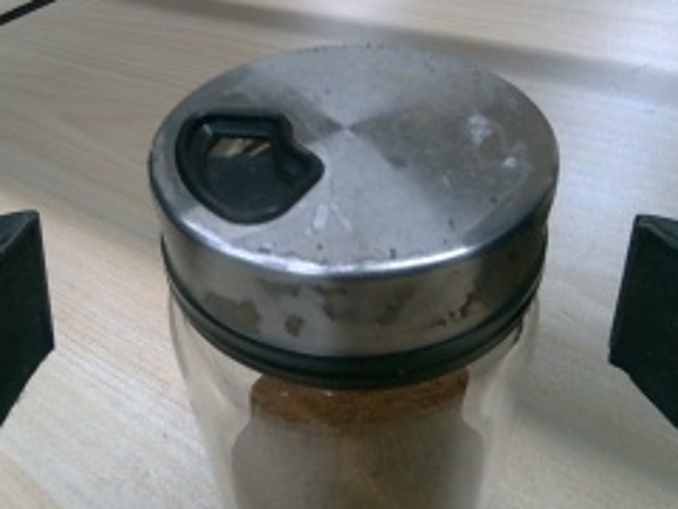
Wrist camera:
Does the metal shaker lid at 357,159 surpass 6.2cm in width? No.
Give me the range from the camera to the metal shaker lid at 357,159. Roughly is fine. 8cm.
